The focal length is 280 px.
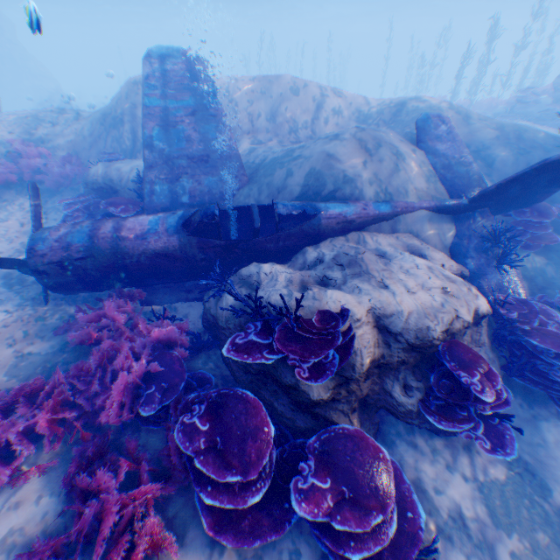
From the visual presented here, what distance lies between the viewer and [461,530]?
362 centimetres

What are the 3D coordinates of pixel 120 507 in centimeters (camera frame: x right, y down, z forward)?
(-162, 230, 284)

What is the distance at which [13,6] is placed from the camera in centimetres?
4319

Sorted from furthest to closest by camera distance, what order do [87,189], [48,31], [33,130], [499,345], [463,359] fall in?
1. [48,31]
2. [33,130]
3. [87,189]
4. [499,345]
5. [463,359]

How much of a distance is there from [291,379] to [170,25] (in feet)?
264

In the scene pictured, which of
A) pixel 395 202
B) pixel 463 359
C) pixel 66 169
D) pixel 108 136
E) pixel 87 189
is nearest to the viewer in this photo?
pixel 463 359

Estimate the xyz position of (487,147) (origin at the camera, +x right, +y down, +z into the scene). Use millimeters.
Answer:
(5938, -3787, 8000)

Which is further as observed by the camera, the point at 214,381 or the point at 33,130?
the point at 33,130

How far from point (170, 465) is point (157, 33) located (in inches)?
3676

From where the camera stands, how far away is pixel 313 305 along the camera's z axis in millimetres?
3652

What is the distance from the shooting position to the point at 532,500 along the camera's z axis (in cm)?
386

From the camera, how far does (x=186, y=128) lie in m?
7.51

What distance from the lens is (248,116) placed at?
9742 millimetres

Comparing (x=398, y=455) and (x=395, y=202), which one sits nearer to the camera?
(x=398, y=455)

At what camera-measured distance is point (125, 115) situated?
10406 millimetres

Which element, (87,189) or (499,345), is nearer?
(499,345)

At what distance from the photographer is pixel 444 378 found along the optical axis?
3.65 m

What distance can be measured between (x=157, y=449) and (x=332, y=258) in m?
3.78

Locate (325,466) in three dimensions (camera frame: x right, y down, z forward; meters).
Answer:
(0.52, 2.13, 3.19)

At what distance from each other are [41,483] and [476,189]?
887 centimetres

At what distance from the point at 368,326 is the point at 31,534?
441 centimetres

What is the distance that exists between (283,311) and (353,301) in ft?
3.37

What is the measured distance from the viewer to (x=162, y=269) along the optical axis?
217 inches
